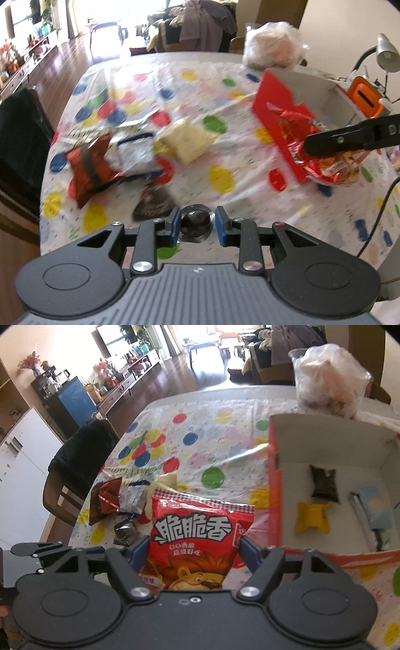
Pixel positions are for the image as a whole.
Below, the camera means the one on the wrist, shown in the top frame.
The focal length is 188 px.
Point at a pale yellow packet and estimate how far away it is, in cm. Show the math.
Location: (187, 142)
Edges: (171, 124), (205, 151)
Size in the image = √((205 − 171)² + (151 − 124)²) = 43 px
Real size ≈ 6.1 cm
Depth = focal length × real size ÷ size in the image = 188 × 6.1 ÷ 43 = 26.7 cm
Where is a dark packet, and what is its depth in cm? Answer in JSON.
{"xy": [153, 204], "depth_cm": 21.7}
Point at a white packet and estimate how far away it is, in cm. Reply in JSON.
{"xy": [136, 156], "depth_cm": 25.6}
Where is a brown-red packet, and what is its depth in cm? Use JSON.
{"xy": [89, 165], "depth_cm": 21.1}
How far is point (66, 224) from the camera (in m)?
0.205
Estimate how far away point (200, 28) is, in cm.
148.6
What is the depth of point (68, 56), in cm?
227.0
